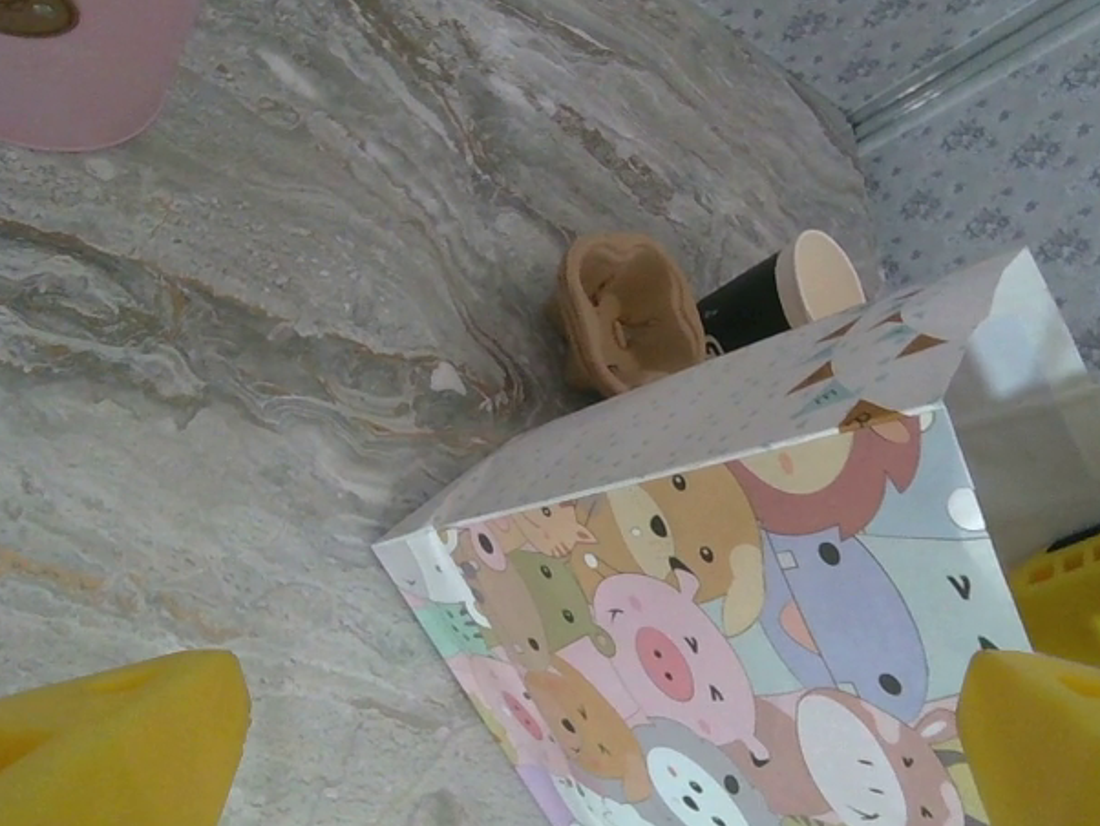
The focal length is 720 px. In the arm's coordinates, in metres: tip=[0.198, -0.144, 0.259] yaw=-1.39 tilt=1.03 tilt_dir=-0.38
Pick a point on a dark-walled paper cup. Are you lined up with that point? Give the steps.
Dark-walled paper cup: pixel (784, 293)
Going straight down, the gripper lands at: (168, 690)
Gap right in the picture: about 0.288 m
Gap up in the picture: about 0.241 m
Picture right, in the arm's axes = (cos(yaw), sin(yaw)) = (cos(-1.39), sin(-1.39)) = (0.180, -0.984)
Picture up, in the arm's axes = (-sin(yaw), cos(yaw)) = (0.984, 0.180)
Move = gap right * picture right + gap up * picture up = 0.288 * (0.180, -0.984) + 0.241 * (0.984, 0.180) = (0.289, -0.240) m
Target = tip + move = (0.198, -0.144) + (0.289, -0.240) = (0.487, -0.384) m
Distance to move = sqrt(0.289^2 + (-0.240)^2) = 0.376 m
Lined up (within 0.02 m)? 0.376 >= 0.02, so no
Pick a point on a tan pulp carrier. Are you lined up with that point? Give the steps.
Tan pulp carrier: pixel (629, 311)
Going straight down, the gripper lands at: (168, 690)
Gap right in the picture: about 0.226 m
Gap up in the picture: about 0.238 m
Picture right, in the arm's axes = (cos(yaw), sin(yaw)) = (cos(-1.39), sin(-1.39)) = (0.180, -0.984)
Picture up, in the arm's axes = (-sin(yaw), cos(yaw)) = (0.984, 0.180)
Move = gap right * picture right + gap up * picture up = 0.226 * (0.180, -0.984) + 0.238 * (0.984, 0.180) = (0.275, -0.180) m
Target = tip + move = (0.198, -0.144) + (0.275, -0.180) = (0.473, -0.324) m
Distance to move = sqrt(0.275^2 + (-0.180)^2) = 0.329 m
Lined up (within 0.02 m)? 0.329 >= 0.02, so no
